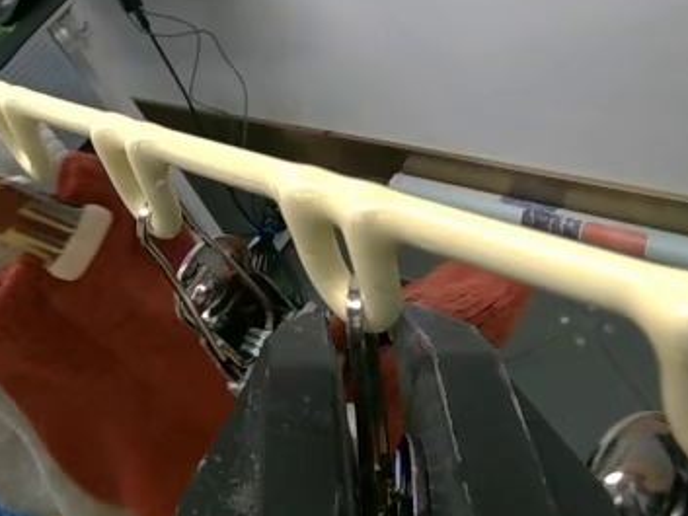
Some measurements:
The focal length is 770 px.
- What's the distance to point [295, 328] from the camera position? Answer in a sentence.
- The distance between the lens and point [295, 328] is 87 mm.
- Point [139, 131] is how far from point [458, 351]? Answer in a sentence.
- The Euclidean distance from point [458, 351] to point [139, 131] measures 57 mm.
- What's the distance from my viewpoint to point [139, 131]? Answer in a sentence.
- In camera coordinates, point [139, 131] has a depth of 109 mm.
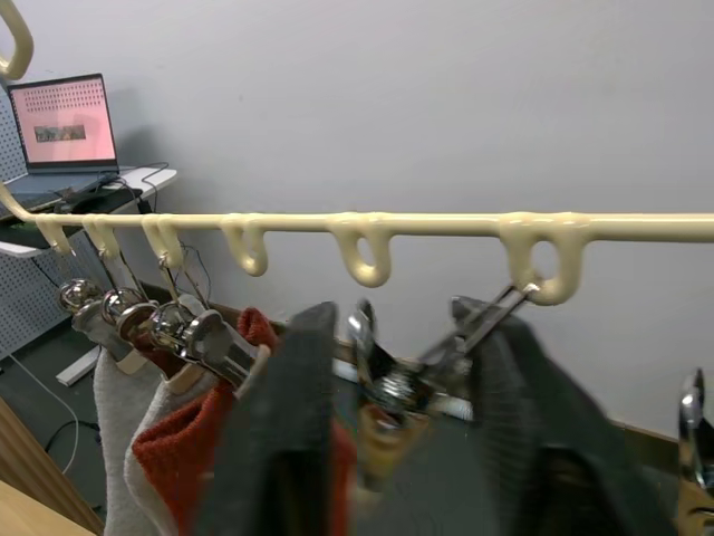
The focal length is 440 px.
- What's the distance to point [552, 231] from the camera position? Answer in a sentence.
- The distance between the lens and point [552, 231] is 88 mm.
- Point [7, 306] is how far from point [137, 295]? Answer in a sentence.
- The Euclidean distance from point [137, 295] to point [7, 306] measures 1616 mm.
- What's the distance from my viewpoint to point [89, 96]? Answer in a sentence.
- In camera coordinates, point [89, 96] has a depth of 1094 mm.
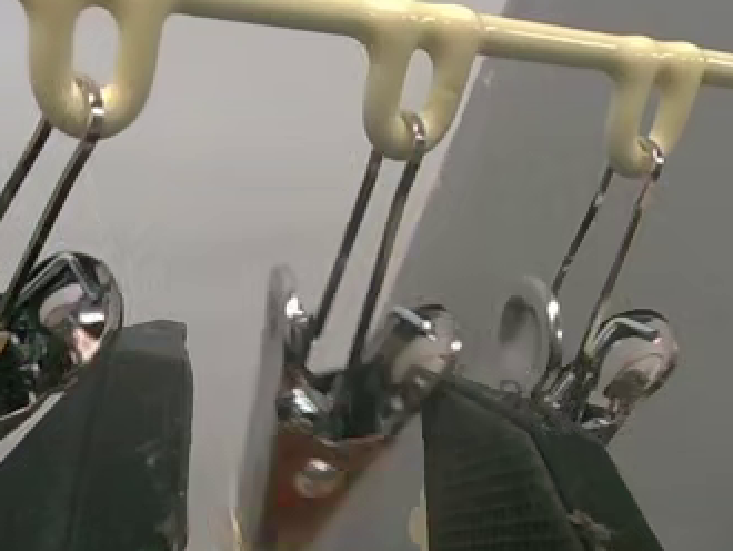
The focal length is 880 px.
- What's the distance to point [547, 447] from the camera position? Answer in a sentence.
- The distance between the lens and point [547, 447] is 80 mm.
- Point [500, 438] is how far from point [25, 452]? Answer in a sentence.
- The Euclidean distance from point [25, 452] to point [500, 438] measures 44 mm.
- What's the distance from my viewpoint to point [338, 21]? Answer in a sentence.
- In camera coordinates, point [338, 21] has a depth of 128 mm.
